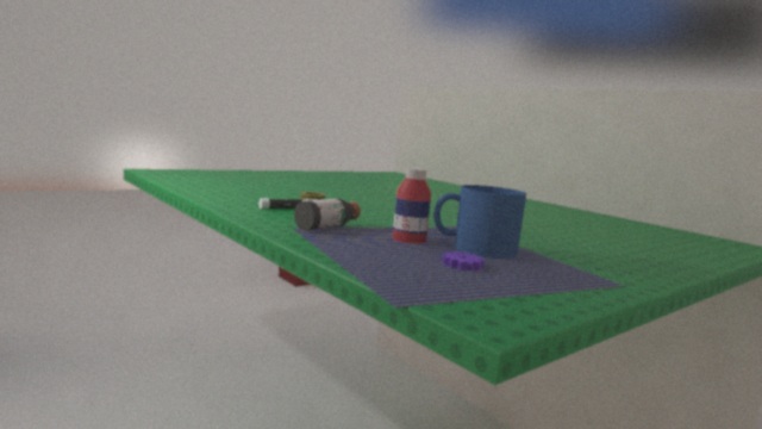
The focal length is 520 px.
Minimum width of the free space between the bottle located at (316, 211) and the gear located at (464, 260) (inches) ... 7.7 in
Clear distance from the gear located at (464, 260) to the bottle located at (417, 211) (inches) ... 3.2 in
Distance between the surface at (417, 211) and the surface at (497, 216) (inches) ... 4.5 in
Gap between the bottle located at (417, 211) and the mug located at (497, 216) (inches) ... 0.4 in
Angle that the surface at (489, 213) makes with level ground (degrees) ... 90°
